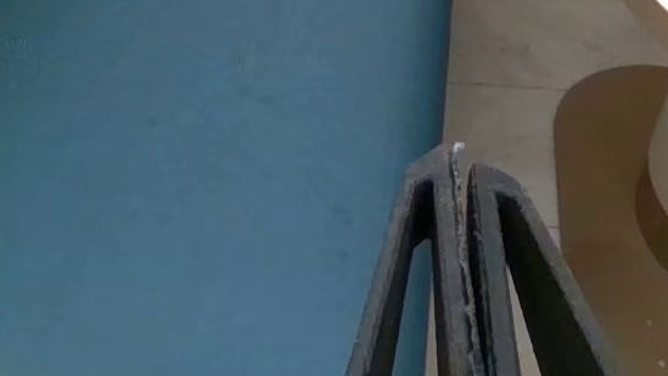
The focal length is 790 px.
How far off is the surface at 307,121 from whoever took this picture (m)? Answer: 0.768 meters.
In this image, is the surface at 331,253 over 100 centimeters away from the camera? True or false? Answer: False.
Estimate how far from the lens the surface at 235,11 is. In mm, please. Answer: 894 millimeters.
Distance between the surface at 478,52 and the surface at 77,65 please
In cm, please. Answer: 93.2 centimeters.
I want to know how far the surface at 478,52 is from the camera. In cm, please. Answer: 158.4 centimeters.
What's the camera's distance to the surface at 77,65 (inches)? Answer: 33.3 inches.
